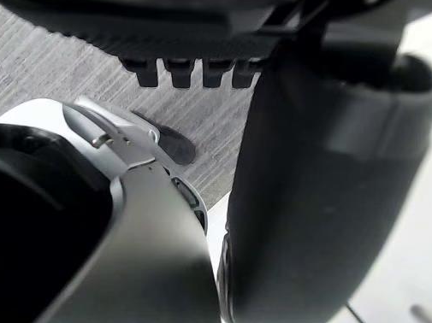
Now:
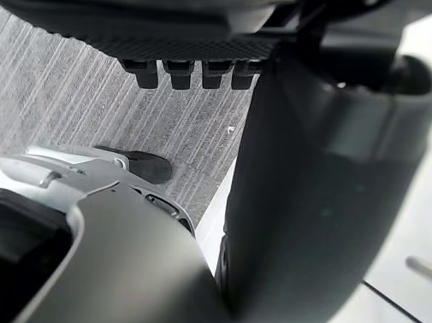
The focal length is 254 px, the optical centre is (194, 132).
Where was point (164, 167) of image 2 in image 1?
[188, 150]
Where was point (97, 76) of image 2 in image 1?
hidden
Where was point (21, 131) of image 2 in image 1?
[72, 77]
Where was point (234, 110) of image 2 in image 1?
hidden
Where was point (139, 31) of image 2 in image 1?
on the gripper
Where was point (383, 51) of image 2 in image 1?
on the gripper
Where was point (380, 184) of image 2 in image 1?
on the gripper
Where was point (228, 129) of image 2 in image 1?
hidden
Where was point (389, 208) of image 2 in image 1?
on the gripper
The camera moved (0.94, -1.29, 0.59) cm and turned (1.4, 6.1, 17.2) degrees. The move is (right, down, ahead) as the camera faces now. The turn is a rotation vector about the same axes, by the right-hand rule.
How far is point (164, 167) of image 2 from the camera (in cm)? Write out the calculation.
Same point in image 1: (188, 150)
Lens distortion: small
Corrected for the turn = (188, 150) rotated by (-1.4, -6.1, -17.2) degrees = (168, 161)
Parallax in y = 161 - 167 = -6 px, too small to triangulate
Depth by eye ≈ 59.3 cm
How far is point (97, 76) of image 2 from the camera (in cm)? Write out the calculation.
Same point in image 1: hidden, so can't triangulate
Depth by eye ≈ 57.9 cm
